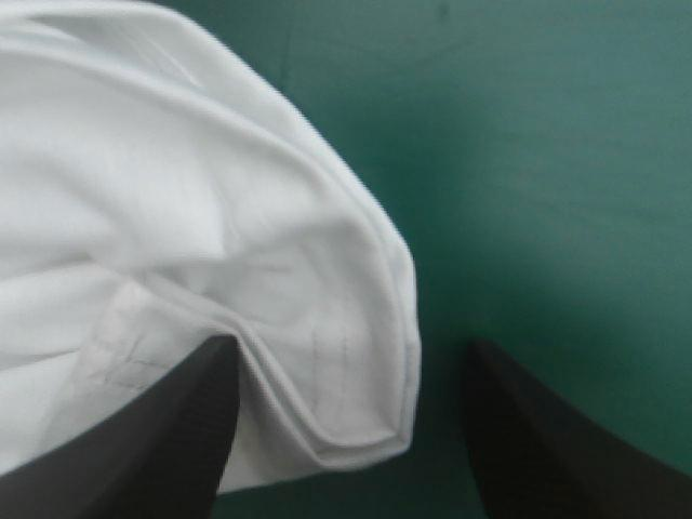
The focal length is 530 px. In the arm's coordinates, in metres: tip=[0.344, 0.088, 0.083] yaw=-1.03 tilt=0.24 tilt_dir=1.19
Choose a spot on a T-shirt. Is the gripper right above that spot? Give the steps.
T-shirt: pixel (346, 411)
Going straight down, the gripper lands at: (350, 374)
Error right in the image ~ 0.000 m
Error up in the image ~ -0.007 m
Image right, in the arm's axes = (cos(yaw), sin(yaw)) = (cos(-1.03), sin(-1.03)) = (0.515, -0.857)
Image up, in the arm's axes = (-sin(yaw), cos(yaw)) = (0.857, 0.515)
Move = error right * image right + error up * image up = 0.000 * (0.515, -0.857) + (-0.007) * (0.857, 0.515) = (-0.006, -0.004) m
Target = tip + move = (0.344, 0.088) + (-0.006, -0.004) = (0.338, 0.084) m
Distance to move = sqrt((-0.006)**2 + (-0.004)**2) = 0.007 m
Lined up (within 0.02 m)? 0.007 < 0.02, so yes
